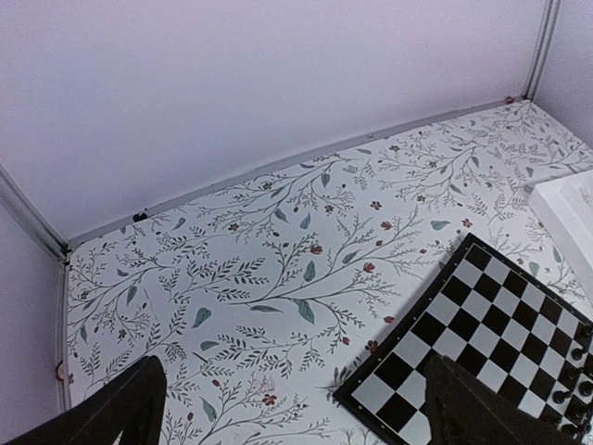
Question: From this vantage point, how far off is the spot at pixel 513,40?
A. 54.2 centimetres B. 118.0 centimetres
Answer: A. 54.2 centimetres

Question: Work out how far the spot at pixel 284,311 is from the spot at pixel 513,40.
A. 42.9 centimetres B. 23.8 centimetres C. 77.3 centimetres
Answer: C. 77.3 centimetres

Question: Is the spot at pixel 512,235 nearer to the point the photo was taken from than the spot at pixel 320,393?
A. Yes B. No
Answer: B. No

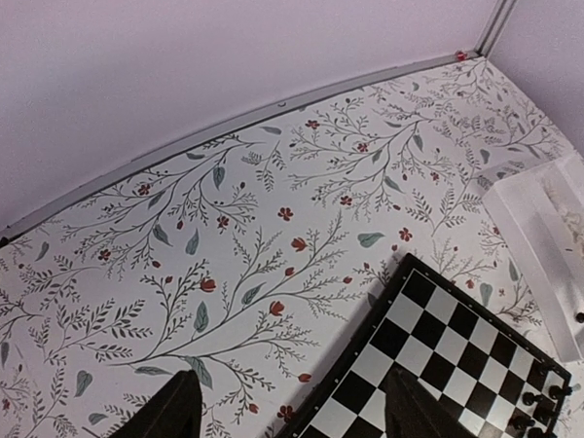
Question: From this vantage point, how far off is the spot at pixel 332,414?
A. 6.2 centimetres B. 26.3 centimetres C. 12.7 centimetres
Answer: B. 26.3 centimetres

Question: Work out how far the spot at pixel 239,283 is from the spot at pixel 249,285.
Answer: 1.0 centimetres

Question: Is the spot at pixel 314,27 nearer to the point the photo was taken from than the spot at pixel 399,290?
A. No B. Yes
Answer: A. No

